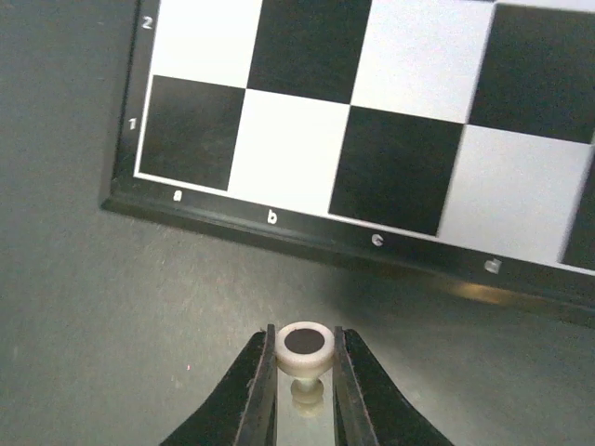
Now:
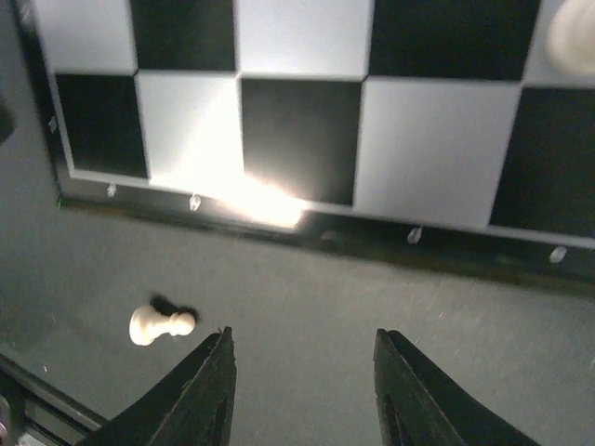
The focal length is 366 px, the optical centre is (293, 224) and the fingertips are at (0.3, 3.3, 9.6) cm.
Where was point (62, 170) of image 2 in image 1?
[126, 168]
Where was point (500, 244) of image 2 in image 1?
[569, 280]
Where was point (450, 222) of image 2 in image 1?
[525, 255]
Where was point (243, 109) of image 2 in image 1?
[346, 135]
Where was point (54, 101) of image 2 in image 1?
[145, 102]
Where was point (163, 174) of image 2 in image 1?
[242, 186]
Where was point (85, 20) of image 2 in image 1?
[208, 37]
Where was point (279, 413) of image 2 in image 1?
out of view
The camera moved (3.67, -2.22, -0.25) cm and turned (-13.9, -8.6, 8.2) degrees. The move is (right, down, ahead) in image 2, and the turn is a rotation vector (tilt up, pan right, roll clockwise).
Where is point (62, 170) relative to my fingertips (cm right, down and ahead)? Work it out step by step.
Match in image 1: (126, 168)
Lens distortion: small
Corrected for the turn = (126, 168) rotated by (13.9, 8.6, -8.2) degrees = (168, 99)
Disparity in x = 168 − 62 = 106 px
Pixels from centre = 168 − 293 = -125 px
Depth = (focal length × move right − pixels from centre × move ahead) / disparity = (366 × 3.67 − (-125) × (-0.25)) / 106 = (1343.22 − 31.25) / 106 = 1311.97 / 106 = 12.4 cm
Right of the camera ≈ -8.0 cm
Down from the camera ≈ -1.8 cm
From the fingertips = (right, down, depth) − fingertips = (-8.0, -1.8, 12.4) − (0.3, 3.3, 9.6) = (-8.3, -5.1, 2.8) cm
Would the fingertips close on that exact spot? no
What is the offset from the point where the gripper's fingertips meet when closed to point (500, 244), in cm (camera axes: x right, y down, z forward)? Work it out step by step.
Match in image 1: (569, 280)
Lens distortion: small
Corrected for the turn = (569, 280) rotated by (13.9, 8.6, -8.2) degrees = (668, 142)
Disparity in x = 668 − 500 = 168 px
Pixels from centre = 668 − 293 = 375 px
Depth = (focal length × move right − pixels from centre × move ahead) / disparity = (366 × 3.67 − 375 × (-0.25)) / 168 = (1343.22 − (-93.75)) / 168 = 1436.97 / 168 = 8.6 cm
Right of the camera = (x − centre x) × depth / focal length = (500 − 293) × 8.6 / 366 = 4.9 cm
Down from the camera = (y − centre y) × depth / focal length = (244 − 224) × 8.6 / 366 = 0.5 cm
From the fingertips = (right, down, depth) − fingertips = (4.9, 0.5, 8.6) − (0.3, 3.3, 9.6) = (4.6, -2.8, -1.0) cm
Would the fingertips close on that exact spot? no
